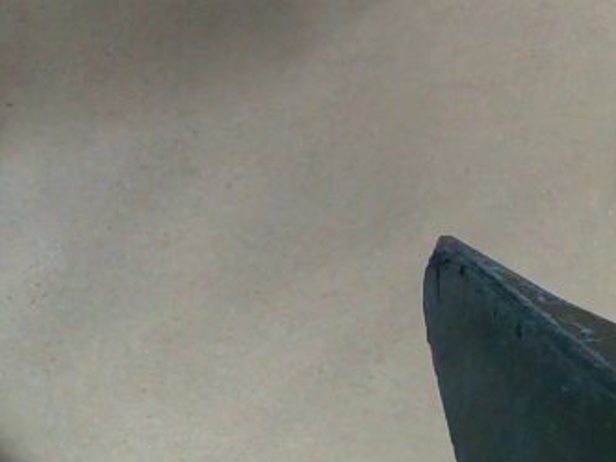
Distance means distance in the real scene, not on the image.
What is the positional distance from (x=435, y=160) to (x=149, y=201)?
0.267 ft

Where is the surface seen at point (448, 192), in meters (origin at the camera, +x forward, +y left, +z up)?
(0.235, -0.039, 0.012)

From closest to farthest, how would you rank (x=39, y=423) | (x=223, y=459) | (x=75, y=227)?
1. (x=75, y=227)
2. (x=39, y=423)
3. (x=223, y=459)

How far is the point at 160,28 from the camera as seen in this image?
180 millimetres

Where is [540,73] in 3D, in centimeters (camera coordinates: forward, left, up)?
(22.9, -6.5, 4.5)

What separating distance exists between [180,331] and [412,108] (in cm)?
8.7

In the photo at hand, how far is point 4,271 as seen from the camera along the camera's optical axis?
0.625ft

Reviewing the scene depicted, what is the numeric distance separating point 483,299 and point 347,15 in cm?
10.0

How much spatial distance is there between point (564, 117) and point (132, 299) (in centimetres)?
13.4

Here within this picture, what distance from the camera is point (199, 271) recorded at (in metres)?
0.213

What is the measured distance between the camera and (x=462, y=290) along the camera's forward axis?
13.0cm

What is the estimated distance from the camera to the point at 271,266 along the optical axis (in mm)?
222

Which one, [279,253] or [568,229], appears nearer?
[279,253]

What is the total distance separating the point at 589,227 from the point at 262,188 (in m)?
0.113

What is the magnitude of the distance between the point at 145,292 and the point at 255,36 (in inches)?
2.84

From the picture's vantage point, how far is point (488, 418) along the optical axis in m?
0.120

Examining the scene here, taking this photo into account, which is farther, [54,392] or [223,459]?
[223,459]

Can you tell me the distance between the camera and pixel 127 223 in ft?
0.650

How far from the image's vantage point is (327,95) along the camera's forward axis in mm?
205

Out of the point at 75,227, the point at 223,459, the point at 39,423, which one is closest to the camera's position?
the point at 75,227

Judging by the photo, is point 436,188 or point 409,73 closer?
point 409,73

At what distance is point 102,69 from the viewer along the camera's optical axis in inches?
7.03

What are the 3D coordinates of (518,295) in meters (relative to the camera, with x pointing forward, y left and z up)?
(0.113, -0.028, -0.008)
